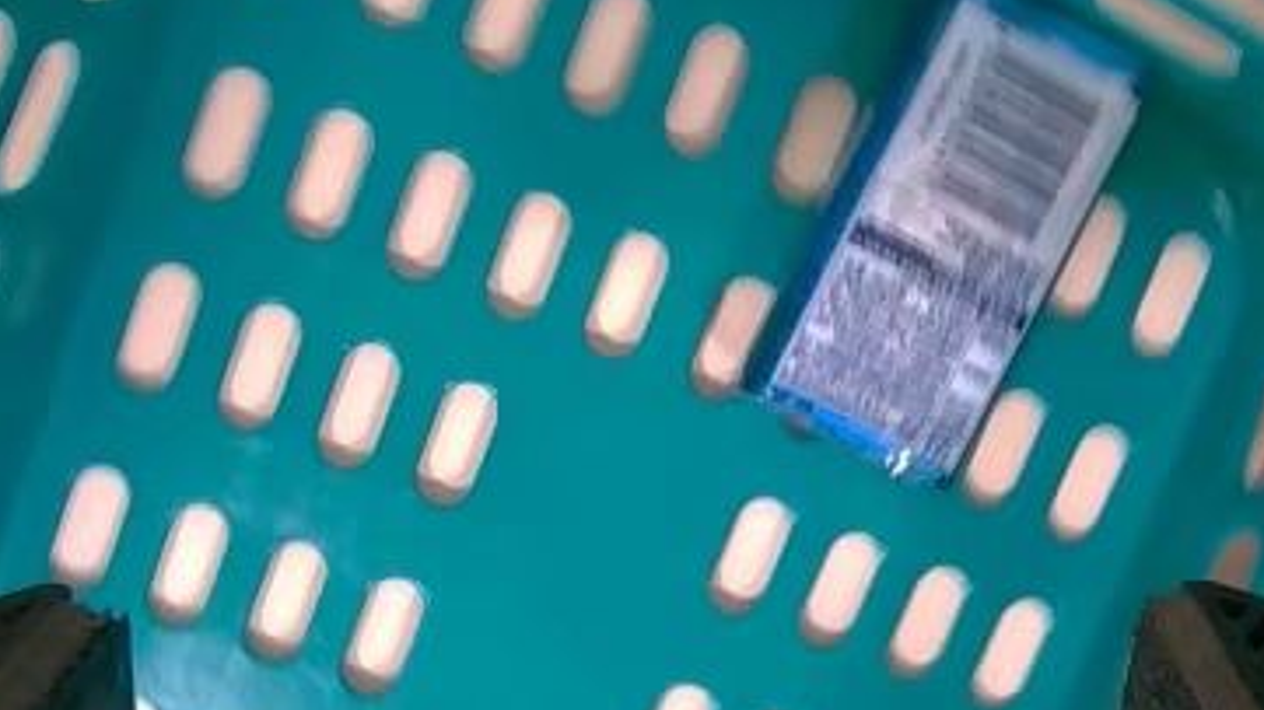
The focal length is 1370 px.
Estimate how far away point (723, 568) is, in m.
0.250
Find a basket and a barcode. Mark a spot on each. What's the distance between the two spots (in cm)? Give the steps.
Basket: pixel (225, 148), depth ≈ 22.8 cm
Barcode: pixel (1020, 124), depth ≈ 21.9 cm
Gap in the image plane ≈ 13.1 cm
Depth gap = 22.8 - 21.9 = 0.9 cm
Total distance = sqrt(gap in the image plane^2 + depth gap^2) = sqrt(13.1^2 + 0.9^2) = 13.1 cm
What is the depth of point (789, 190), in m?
0.239
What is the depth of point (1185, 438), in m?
0.253
